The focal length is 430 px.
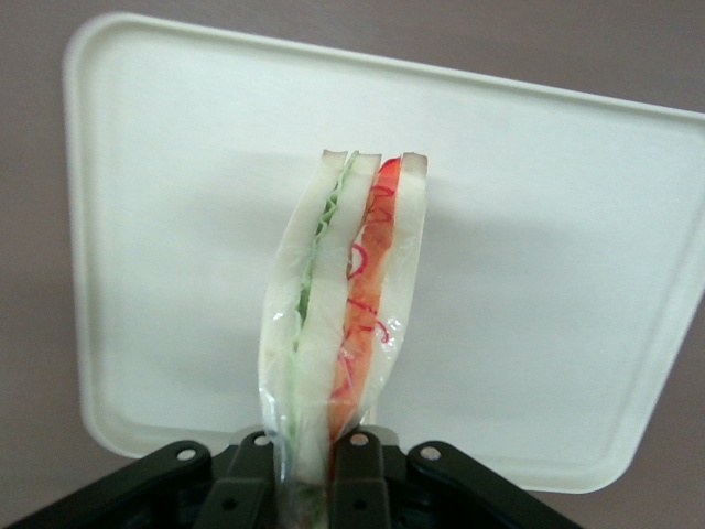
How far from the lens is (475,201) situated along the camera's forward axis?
0.249 metres

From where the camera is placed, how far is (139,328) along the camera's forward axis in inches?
10.52

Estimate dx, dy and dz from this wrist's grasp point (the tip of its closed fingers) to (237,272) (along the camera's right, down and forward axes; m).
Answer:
(-0.059, -0.051, 0.094)

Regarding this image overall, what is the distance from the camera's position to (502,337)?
278 millimetres

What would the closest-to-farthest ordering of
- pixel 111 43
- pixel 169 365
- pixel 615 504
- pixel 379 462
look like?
pixel 379 462 → pixel 111 43 → pixel 169 365 → pixel 615 504

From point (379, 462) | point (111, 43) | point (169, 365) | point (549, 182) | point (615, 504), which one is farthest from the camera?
point (615, 504)

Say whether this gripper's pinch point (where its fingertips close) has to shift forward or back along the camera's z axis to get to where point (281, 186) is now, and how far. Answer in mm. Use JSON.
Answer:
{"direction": "forward", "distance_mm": 79}

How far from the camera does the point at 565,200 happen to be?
251 mm

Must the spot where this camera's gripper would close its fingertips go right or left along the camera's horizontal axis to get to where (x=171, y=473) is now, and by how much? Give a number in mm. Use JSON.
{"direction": "left", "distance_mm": 32}

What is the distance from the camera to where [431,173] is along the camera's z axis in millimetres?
243

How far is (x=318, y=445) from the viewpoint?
0.371 feet

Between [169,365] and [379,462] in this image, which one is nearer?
[379,462]

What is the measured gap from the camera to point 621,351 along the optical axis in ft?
0.934

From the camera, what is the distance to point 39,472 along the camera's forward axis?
0.299m

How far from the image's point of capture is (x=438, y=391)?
0.950ft

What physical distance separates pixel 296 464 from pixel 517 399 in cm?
22.5

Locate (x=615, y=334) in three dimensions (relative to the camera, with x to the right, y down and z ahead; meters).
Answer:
(0.172, 0.042, 0.280)

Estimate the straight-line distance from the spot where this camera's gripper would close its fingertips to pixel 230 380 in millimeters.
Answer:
139

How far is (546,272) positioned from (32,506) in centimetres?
39.3

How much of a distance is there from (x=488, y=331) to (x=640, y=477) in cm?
18.0

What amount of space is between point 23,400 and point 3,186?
141mm

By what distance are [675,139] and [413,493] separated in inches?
9.94

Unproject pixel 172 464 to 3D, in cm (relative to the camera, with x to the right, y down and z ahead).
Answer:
(-4.5, 4.8, 10.5)

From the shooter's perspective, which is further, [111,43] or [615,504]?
[615,504]

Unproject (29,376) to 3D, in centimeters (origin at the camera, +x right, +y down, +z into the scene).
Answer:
(-21.2, 6.9, 27.6)

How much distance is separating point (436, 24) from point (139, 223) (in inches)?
7.74

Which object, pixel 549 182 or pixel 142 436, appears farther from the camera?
pixel 142 436
